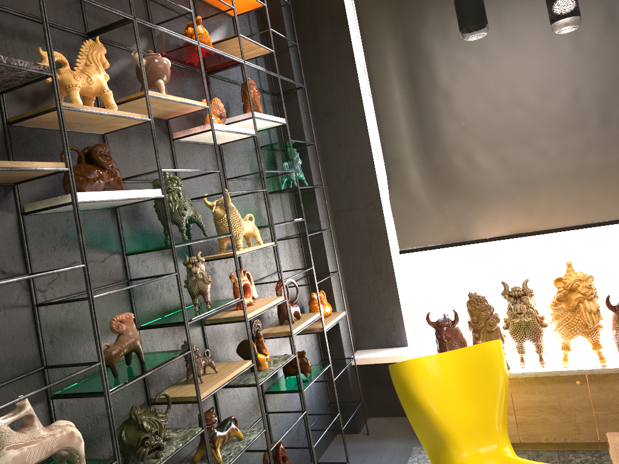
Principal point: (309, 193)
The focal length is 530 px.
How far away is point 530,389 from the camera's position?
3388mm

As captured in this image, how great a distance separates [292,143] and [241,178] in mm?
578

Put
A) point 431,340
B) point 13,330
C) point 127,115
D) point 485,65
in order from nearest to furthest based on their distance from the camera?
1. point 13,330
2. point 127,115
3. point 485,65
4. point 431,340

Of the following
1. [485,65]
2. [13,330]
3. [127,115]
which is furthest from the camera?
[485,65]

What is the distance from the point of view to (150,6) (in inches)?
116

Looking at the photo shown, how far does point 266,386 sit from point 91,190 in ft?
6.17

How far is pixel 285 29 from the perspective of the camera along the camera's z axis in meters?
4.26

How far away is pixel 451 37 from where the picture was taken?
4.07 m

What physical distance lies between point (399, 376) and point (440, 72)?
2327mm

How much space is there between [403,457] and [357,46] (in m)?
3.18

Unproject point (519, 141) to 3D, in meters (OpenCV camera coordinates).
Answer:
(1.54, -0.38, 3.93)

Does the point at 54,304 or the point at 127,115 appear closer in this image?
the point at 54,304

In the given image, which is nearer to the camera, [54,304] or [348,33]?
[54,304]

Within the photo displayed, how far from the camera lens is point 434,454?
9.26ft

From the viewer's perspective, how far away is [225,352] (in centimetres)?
300

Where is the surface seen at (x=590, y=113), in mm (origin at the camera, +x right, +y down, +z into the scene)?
(1977, -558, 3756)

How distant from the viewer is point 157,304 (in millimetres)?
2547

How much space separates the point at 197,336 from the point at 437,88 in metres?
2.57

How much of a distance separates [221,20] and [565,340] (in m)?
3.05

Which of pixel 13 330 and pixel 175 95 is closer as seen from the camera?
pixel 13 330

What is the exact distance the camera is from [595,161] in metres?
3.75

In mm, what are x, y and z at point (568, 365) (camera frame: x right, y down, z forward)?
(1619, 1079, 3342)

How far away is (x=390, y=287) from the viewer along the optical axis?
4.32 metres
